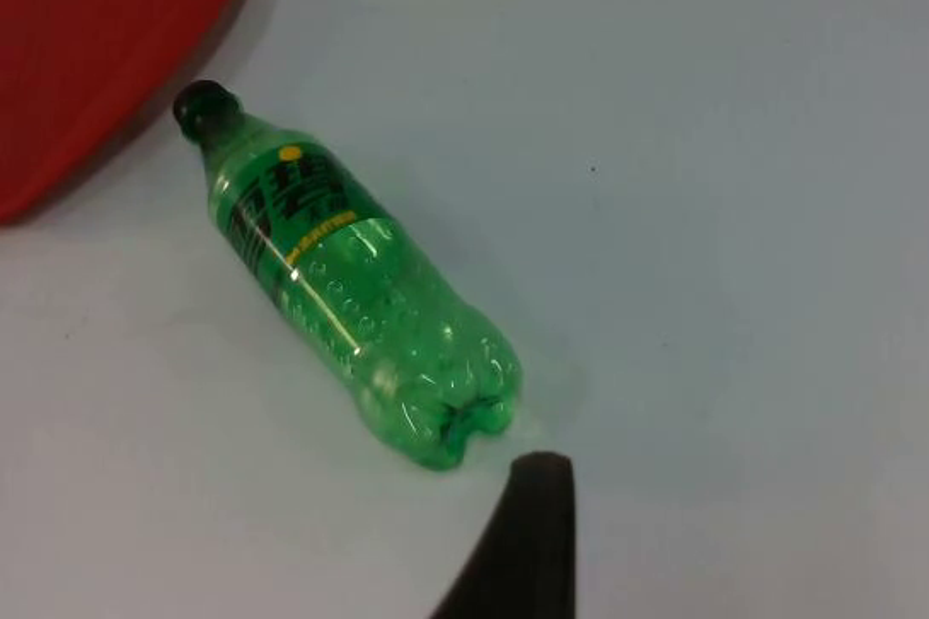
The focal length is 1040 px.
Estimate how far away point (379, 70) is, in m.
0.586
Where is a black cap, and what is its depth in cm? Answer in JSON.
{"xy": [201, 99], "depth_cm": 52.0}
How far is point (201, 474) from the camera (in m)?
0.431
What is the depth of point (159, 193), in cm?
53.3
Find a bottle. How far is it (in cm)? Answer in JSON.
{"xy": [430, 372], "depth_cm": 40.8}
